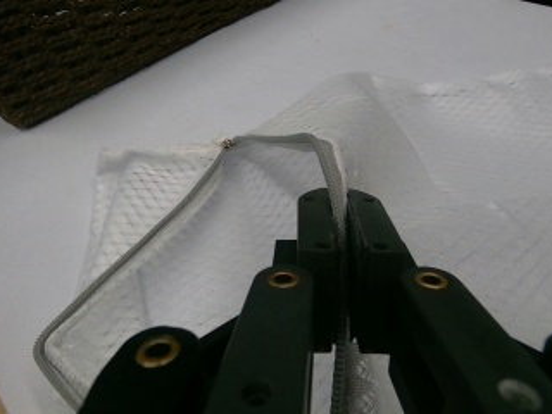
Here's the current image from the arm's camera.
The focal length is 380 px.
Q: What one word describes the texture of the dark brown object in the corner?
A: Woven
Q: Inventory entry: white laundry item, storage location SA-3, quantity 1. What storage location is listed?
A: The listed storage location is SA-3.
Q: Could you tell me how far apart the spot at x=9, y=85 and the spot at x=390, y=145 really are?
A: around 0.258 metres
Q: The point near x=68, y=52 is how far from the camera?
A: around 0.281 metres
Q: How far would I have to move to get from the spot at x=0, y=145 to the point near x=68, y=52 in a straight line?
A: around 0.082 metres
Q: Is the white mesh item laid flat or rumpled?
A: The white mesh item is rumpled.
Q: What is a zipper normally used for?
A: Opening and closing fabric items
